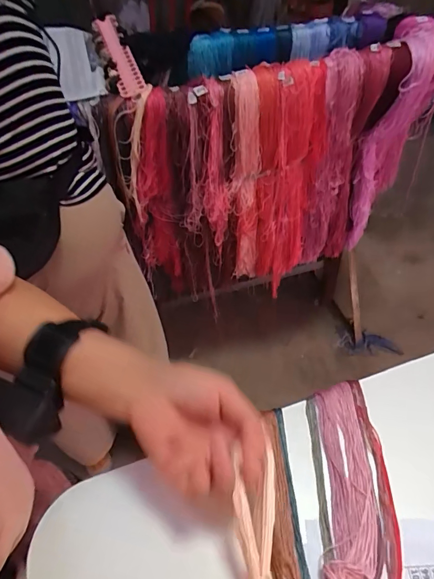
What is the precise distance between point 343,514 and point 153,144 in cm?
79.6

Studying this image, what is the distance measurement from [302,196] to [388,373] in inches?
29.55

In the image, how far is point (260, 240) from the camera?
1117mm

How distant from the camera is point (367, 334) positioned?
1.535 metres

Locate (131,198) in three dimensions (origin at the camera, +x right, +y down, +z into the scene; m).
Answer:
(-0.204, -0.216, 0.929)

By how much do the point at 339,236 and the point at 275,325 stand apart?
628 mm

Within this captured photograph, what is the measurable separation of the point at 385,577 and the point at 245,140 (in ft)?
2.790

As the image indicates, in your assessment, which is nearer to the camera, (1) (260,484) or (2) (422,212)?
(1) (260,484)

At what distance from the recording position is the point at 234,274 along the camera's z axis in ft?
3.869

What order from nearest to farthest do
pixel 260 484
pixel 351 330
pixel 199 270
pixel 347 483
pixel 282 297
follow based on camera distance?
pixel 260 484 < pixel 347 483 < pixel 199 270 < pixel 351 330 < pixel 282 297

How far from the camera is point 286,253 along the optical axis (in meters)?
1.178

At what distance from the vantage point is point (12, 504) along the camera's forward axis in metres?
0.281

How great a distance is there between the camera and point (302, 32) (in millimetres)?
1004

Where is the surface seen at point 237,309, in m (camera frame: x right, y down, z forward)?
(0.094, 0.089, 1.768)

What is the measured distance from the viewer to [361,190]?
116.5cm

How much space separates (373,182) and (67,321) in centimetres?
108.9

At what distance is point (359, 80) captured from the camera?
89.2 cm

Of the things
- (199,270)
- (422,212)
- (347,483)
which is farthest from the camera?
(422,212)

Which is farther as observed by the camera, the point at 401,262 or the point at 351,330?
the point at 401,262

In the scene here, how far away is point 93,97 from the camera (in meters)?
0.799

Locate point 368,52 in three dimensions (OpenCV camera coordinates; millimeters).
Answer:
(332, -519, 857)

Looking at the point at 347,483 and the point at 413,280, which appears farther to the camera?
the point at 413,280

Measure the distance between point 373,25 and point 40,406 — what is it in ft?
3.891
